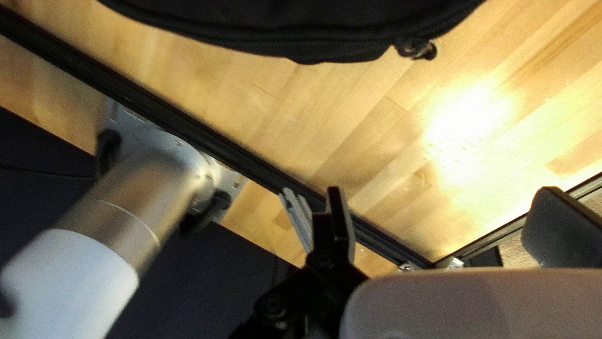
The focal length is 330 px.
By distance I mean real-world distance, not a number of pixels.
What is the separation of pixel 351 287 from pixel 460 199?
12.89 inches

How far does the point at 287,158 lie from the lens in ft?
1.27

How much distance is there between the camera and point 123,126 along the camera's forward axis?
40.1cm

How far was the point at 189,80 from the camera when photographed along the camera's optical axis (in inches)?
13.77

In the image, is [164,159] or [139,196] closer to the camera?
[139,196]

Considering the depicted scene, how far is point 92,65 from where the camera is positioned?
1.151ft

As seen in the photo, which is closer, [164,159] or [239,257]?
[164,159]

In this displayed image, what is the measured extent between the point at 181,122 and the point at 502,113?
1.076ft

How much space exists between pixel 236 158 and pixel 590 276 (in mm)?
341

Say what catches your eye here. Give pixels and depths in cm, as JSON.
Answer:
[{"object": "zipper", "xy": [301, 44], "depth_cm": 17.3}]

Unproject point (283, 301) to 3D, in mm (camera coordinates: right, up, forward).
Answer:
(-4, -37, 96)

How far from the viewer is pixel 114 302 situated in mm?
279

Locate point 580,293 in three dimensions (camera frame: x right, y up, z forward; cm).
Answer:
(6.3, -2.7, 7.4)

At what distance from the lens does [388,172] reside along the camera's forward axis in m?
0.37

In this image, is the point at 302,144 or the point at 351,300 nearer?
the point at 351,300

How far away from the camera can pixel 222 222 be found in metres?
0.49

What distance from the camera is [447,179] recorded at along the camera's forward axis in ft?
1.19

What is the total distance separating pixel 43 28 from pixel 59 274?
0.26 metres
